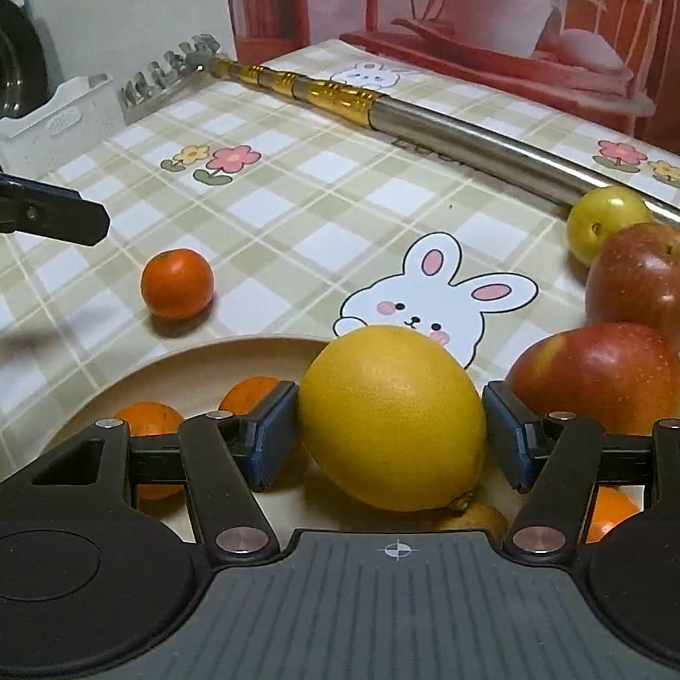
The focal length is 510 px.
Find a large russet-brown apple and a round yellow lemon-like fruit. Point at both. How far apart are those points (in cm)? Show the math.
Large russet-brown apple: pixel (653, 275), depth ~ 18.9 cm
Round yellow lemon-like fruit: pixel (390, 413), depth ~ 11.8 cm
Offset across the image ~ 11.2 cm
Depth offset = 18.9 - 11.8 = 7.1 cm
Total distance = sqrt(offset across the image**2 + depth offset**2) = sqrt(11.2**2 + 7.1**2) = 13.3 cm
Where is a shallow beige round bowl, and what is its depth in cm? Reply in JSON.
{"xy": [191, 379], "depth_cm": 19.5}
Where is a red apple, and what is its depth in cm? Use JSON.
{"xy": [612, 373], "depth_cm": 15.0}
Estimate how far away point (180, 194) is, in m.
0.335
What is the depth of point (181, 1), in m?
1.077
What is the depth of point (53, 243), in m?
0.300
